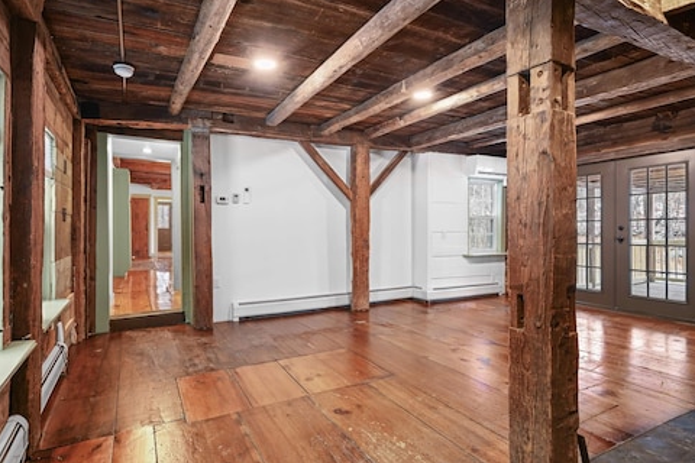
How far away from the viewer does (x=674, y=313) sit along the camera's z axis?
4.82 m

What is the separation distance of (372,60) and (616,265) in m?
4.53

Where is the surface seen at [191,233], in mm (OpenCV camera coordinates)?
(-1785, 20, 4341)

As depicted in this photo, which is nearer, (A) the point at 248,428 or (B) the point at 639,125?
(A) the point at 248,428

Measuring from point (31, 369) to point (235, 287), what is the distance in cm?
281

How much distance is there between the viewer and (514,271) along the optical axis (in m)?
1.70

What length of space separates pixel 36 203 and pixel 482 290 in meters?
5.92

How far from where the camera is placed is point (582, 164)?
5622 millimetres

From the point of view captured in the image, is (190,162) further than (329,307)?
No

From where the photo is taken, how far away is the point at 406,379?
2.95 meters

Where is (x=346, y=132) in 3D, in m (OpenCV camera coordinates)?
(-0.02, -1.32, 5.08)

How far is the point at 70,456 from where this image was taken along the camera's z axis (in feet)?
6.40

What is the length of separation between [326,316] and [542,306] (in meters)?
3.65

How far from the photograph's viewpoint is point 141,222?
38.9ft

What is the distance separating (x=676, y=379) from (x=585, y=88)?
2385 millimetres

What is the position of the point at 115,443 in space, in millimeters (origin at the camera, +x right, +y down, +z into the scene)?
(-1258, 1140, 2073)

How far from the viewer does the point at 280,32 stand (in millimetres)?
2430

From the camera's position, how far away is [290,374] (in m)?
3.06

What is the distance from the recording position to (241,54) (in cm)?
273

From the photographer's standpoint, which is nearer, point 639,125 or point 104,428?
point 104,428

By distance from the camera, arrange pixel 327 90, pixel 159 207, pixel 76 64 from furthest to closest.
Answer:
pixel 159 207 > pixel 327 90 > pixel 76 64

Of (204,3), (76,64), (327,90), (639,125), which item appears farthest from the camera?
(639,125)

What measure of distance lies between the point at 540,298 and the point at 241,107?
140 inches
